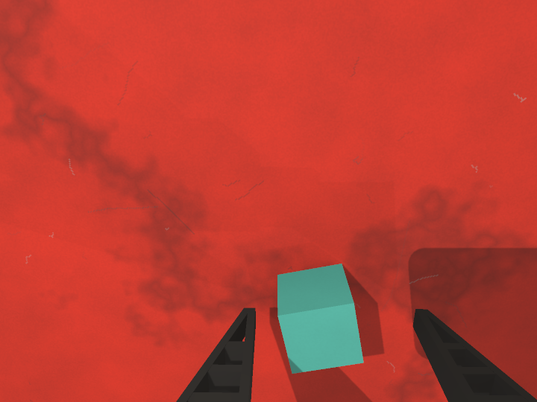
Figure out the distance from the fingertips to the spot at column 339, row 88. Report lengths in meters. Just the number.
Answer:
0.088
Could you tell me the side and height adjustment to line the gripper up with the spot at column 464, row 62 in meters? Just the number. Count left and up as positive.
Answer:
-0.042, 0.096
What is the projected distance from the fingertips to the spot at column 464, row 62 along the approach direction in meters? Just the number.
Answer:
0.017
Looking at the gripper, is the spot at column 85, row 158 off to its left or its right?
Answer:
left
